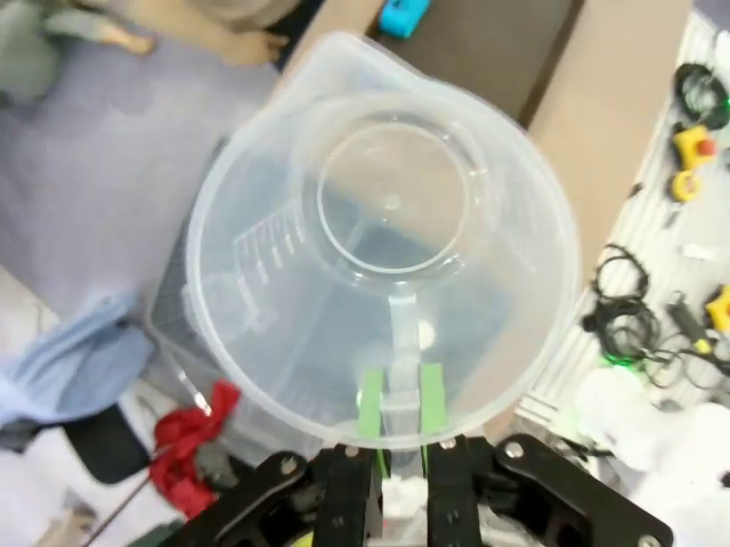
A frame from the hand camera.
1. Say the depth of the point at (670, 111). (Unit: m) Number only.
0.669
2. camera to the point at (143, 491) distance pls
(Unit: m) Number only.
1.875
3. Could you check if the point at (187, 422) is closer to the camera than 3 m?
yes
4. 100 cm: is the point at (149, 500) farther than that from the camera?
yes
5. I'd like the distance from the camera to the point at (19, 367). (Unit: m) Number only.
1.008
